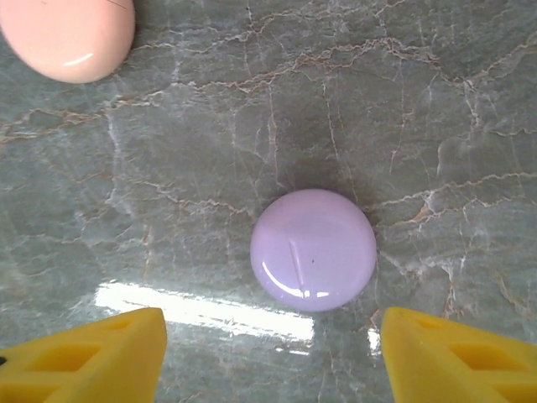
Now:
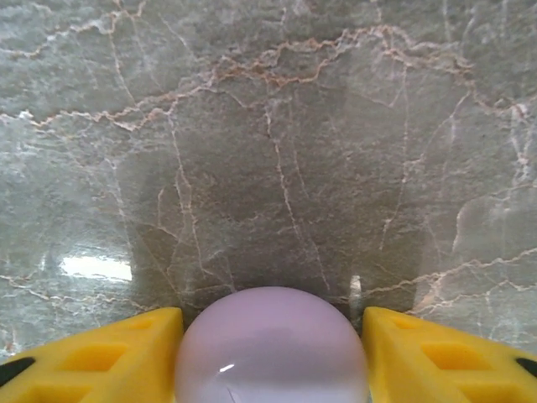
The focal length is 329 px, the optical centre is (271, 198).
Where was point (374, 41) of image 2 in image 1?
[383, 45]
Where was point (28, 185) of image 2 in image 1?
[184, 125]
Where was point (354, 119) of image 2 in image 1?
[372, 88]
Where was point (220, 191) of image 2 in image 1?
[293, 130]
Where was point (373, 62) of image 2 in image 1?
[383, 56]
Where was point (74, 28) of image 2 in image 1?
[226, 38]
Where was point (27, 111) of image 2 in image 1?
[193, 81]
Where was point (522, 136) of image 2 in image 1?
[472, 99]
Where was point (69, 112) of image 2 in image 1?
[215, 82]
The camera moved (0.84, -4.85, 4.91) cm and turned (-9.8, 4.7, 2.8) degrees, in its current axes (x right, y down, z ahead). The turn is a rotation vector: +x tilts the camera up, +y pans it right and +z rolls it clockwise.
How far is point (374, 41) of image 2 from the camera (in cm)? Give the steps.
Match in image 1: (383, 45)
Lens distortion: small
With the camera's turn undone = (383, 45) rotated by (9.8, -4.7, -2.8) degrees = (354, -30)
Disparity in y = -30 − 41 = -71 px
Pixels from centre = -30 − 198 = -228 px
Depth = (focal length × move down − pixels from centre × move ahead) / disparity = (329 × (-4.85) − (-228) × 4.91) / (-71) = (-1595.65 − (-1119.48)) / (-71) = -476.17 / (-71) = 6.7 cm
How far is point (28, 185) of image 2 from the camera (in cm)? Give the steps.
Match in image 1: (184, 125)
Lens distortion: small
With the camera's turn undone = (184, 125) rotated by (9.8, -4.7, -2.8) degrees = (143, 66)
Disparity in y = 66 − 185 = -119 px
Pixels from centre = 66 − 198 = -132 px
Depth = (focal length × move down − pixels from centre × move ahead) / disparity = (329 × (-4.85) − (-132) × 4.91) / (-119) = (-1595.65 − (-648.12)) / (-119) = -947.53 / (-119) = 8.0 cm
